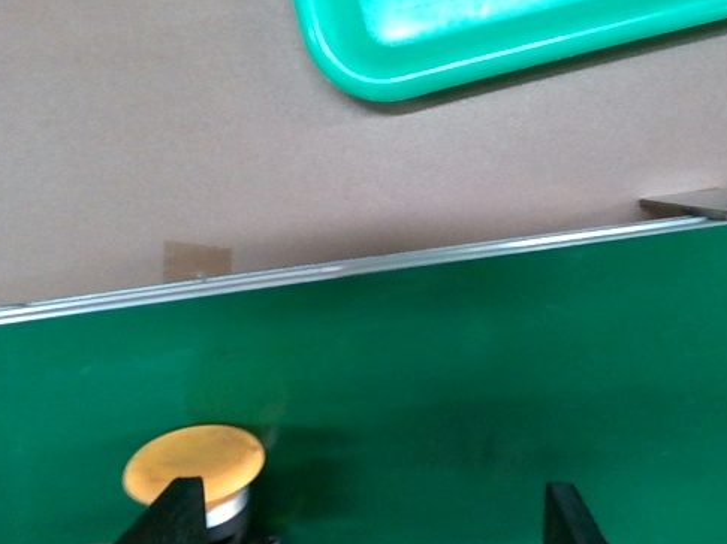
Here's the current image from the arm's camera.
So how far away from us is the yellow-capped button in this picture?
The camera is 0.176 m from the yellow-capped button.

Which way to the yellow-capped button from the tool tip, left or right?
Left, that's it.

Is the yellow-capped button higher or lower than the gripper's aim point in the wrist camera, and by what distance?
Target offset 0.007 m up.

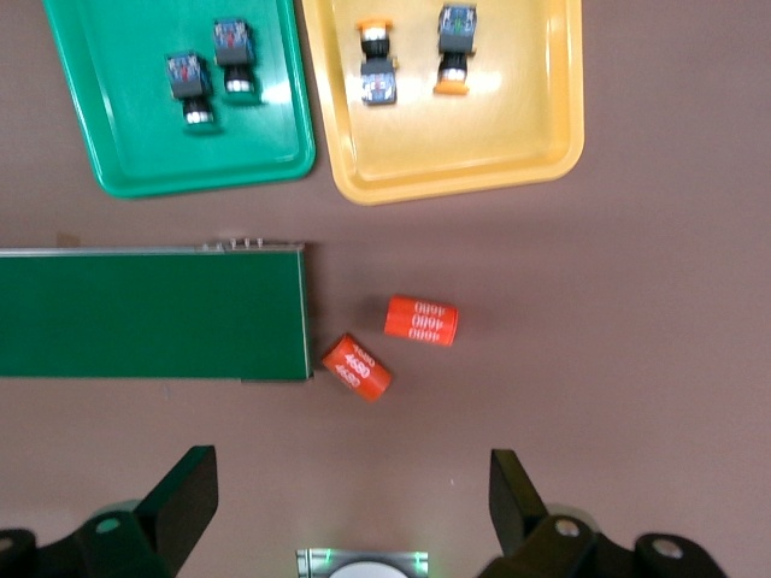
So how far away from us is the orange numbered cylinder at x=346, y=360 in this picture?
The camera is 0.565 m from the orange numbered cylinder at x=346, y=360.

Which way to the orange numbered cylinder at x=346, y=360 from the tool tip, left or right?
Left, that's it.

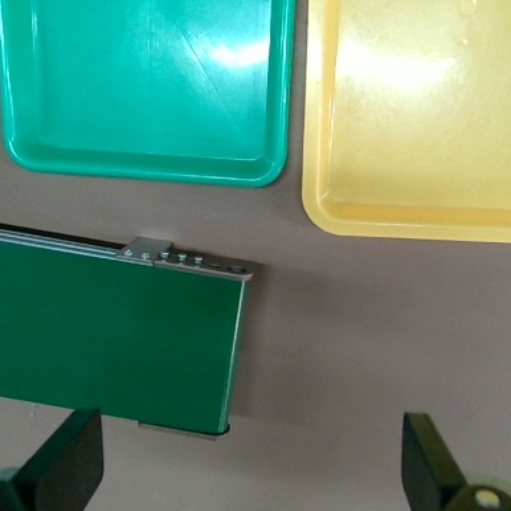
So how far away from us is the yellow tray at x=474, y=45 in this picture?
The camera is 0.435 m from the yellow tray at x=474, y=45.

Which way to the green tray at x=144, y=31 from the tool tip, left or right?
Left, that's it.

